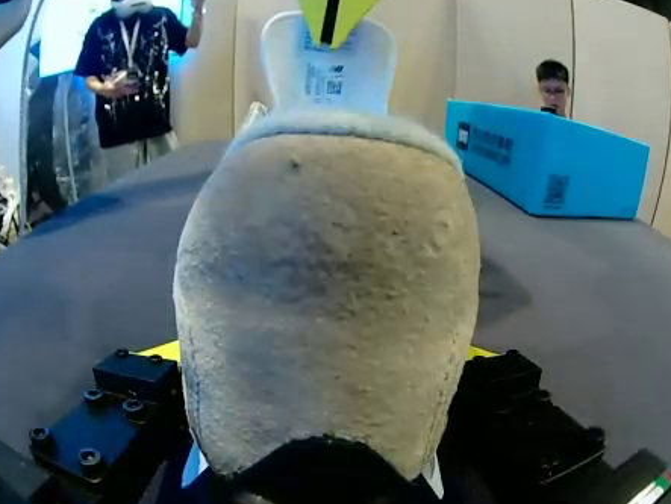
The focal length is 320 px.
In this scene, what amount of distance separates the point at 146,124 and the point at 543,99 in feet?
6.155

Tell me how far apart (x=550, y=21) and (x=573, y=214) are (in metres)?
1.786

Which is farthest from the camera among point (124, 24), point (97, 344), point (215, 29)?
point (215, 29)

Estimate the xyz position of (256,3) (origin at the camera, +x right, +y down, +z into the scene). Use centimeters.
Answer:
(-45.2, -145.5, 141.6)

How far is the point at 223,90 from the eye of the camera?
173.6 centimetres

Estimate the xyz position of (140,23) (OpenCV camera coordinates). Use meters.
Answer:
(-0.821, -0.944, 0.891)

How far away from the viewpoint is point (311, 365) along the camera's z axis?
0.180 feet

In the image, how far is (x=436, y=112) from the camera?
1.652 meters

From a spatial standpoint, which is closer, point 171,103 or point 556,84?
point 556,84

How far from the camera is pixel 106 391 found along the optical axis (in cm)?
6.2

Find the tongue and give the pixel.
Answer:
(329,74)

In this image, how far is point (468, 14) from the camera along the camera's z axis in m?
1.375

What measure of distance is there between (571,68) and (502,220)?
6.040 ft

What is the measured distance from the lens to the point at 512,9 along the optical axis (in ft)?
4.111

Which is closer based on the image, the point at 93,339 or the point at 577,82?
the point at 93,339

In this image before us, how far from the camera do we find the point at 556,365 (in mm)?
151

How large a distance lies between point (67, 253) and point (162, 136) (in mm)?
1240

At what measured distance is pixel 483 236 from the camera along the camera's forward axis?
316 millimetres
